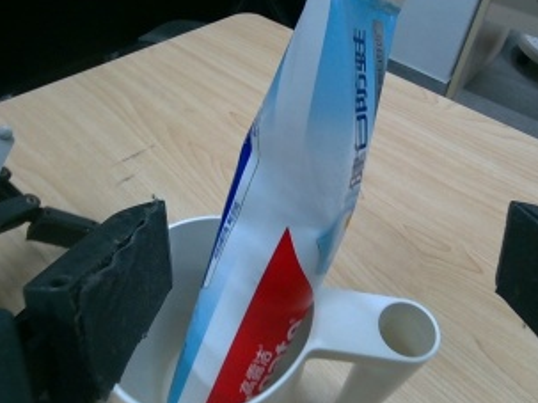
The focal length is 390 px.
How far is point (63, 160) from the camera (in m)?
0.31
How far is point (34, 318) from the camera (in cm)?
5.7
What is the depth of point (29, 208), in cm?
21.5
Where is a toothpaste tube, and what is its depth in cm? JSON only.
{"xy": [297, 178], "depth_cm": 10.6}
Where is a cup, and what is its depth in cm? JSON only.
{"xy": [371, 331], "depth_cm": 12.8}
